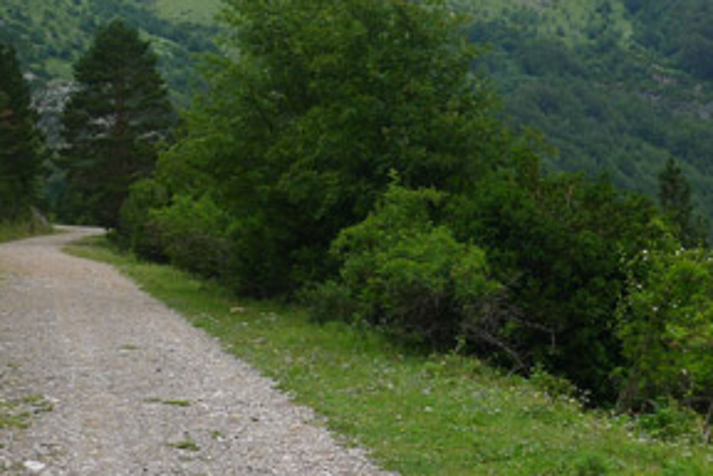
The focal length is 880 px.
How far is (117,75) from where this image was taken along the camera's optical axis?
75062mm

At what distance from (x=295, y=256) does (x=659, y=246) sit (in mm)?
13854

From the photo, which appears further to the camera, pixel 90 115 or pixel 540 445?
pixel 90 115

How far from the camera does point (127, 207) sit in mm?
62714

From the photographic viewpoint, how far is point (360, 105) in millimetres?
30370

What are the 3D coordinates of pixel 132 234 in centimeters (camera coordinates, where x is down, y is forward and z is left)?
(-48, 6440, 1503)

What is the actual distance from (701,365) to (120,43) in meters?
65.1

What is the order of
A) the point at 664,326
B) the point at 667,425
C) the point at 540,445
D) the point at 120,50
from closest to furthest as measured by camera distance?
the point at 540,445, the point at 667,425, the point at 664,326, the point at 120,50

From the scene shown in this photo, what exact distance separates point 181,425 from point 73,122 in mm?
66736

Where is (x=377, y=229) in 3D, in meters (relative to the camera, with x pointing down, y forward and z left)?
(-0.29, 26.40, -0.70)

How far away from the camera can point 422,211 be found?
2704 centimetres

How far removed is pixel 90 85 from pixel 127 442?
218 feet

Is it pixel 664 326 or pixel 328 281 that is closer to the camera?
pixel 664 326

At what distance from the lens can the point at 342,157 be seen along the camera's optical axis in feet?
99.8

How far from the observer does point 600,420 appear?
17181 millimetres

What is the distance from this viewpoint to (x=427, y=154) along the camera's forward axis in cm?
2975

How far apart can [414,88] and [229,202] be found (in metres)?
8.84

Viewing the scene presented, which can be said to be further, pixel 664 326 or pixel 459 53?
pixel 459 53

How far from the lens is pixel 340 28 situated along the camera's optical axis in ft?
104

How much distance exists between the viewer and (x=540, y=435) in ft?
48.3

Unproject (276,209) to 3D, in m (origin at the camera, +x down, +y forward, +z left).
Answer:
(-1.10, 32.99, 2.78)

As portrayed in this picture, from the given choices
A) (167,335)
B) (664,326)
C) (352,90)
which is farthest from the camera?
(352,90)

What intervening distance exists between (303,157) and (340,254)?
13.6ft
